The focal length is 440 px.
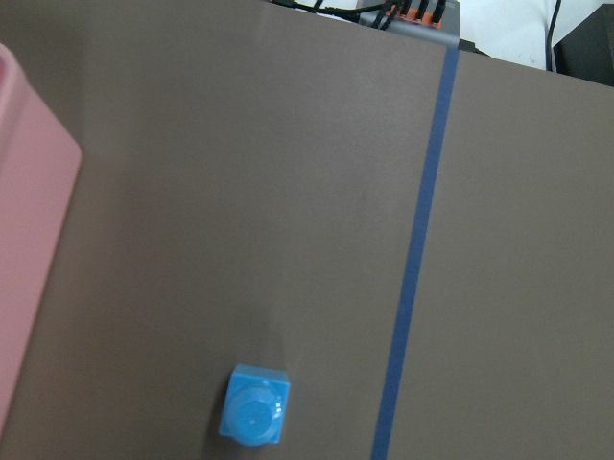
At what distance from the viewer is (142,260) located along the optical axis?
0.903 feet

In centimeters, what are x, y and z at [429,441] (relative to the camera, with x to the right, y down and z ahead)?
(7.5, 13.2, 27.5)

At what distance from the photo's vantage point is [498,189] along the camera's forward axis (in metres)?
0.308

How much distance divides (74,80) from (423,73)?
0.777 feet

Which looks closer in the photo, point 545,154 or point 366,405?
point 366,405

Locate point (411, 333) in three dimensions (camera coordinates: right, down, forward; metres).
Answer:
(0.066, 0.068, 0.285)

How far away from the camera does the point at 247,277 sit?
0.281 metres

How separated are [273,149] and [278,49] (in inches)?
2.87

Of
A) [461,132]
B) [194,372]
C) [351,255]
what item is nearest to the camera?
[194,372]

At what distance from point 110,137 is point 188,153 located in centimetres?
5.0

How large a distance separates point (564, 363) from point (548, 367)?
0.47 inches

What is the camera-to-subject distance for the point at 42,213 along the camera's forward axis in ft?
0.778

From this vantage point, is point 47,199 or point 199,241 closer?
point 47,199

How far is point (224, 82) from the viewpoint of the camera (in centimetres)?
30.0

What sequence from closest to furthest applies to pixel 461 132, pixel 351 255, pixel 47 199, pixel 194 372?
pixel 47 199 < pixel 194 372 < pixel 351 255 < pixel 461 132

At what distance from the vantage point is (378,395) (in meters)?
0.277

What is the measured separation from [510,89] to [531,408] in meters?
0.220

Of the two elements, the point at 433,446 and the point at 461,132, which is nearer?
the point at 433,446

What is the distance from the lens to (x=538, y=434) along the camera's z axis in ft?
0.928

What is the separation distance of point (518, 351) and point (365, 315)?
0.105m

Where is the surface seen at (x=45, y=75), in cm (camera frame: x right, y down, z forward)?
(-17.1, -10.0, 28.8)

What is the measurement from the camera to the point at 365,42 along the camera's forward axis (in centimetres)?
31.5

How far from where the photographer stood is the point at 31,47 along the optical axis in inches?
11.42
